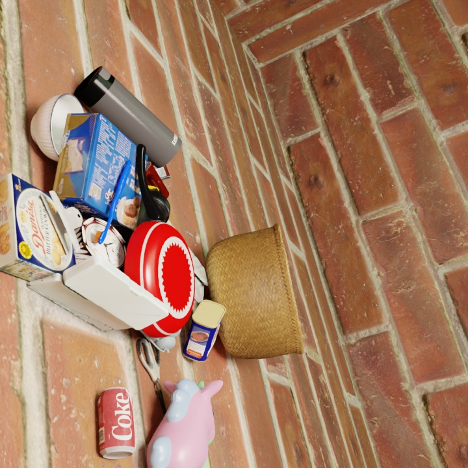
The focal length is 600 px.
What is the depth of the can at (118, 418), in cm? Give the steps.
Edge pixels: (114, 387), (118, 459)
True span across the view ≈ 11.0 cm
Span in the image = sqrt((118 - 114)^2 + (459 - 387)^2) = 72 px
Distance from the camera = focal length * true span / span in the image = 600 * 11.0 / 72 = 91.7 cm
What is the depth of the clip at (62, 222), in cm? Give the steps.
Edge pixels: (52, 190), (85, 251)
True span across the view ≈ 10.9 cm
Span in the image = sqrt((85 - 52)^2 + (251 - 190)^2) = 69 px
Distance from the camera = focal length * true span / span in the image = 600 * 10.9 / 69 = 94.8 cm
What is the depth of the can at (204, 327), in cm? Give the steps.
Edge pixels: (213, 301), (192, 360)
True span across the view ≈ 13.4 cm
Span in the image = sqrt((213 - 192)^2 + (360 - 301)^2) = 63 px
Distance from the camera = focal length * true span / span in the image = 600 * 13.4 / 63 = 127.6 cm
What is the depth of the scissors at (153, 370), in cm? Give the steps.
Edge pixels: (136, 341), (166, 409)
True span across the view ≈ 13.6 cm
Span in the image = sqrt((166 - 136)^2 + (409 - 341)^2) = 74 px
Distance from the camera = focal length * true span / span in the image = 600 * 13.6 / 74 = 110.3 cm
